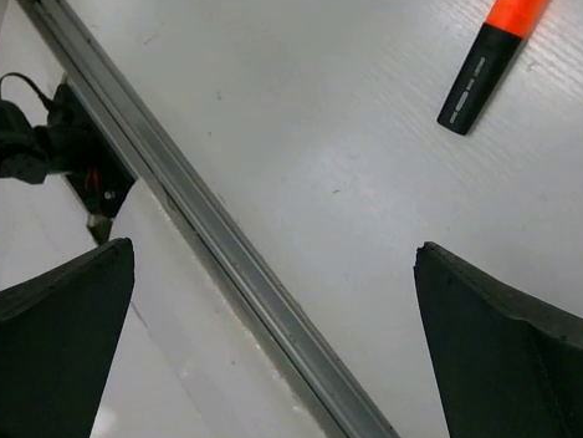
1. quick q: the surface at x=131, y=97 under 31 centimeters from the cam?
Nope
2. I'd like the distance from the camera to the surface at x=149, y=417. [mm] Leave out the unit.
636
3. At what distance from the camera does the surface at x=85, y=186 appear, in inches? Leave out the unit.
25
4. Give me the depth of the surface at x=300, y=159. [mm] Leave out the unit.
435
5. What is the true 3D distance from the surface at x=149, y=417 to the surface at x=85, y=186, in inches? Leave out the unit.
12
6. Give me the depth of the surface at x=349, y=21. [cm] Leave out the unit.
38
